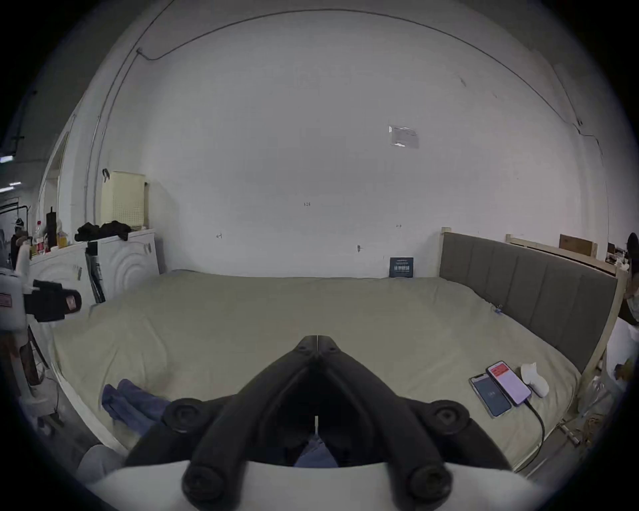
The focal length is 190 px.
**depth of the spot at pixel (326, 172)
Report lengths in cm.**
112.0

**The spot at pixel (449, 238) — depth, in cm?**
100.9

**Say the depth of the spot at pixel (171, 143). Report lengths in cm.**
107.9

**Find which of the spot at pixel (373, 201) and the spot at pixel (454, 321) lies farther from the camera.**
spot at pixel (373, 201)

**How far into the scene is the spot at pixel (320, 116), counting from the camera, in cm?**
104.2

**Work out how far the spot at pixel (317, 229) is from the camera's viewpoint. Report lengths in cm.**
119.0

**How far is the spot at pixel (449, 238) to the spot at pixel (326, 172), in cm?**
88.3

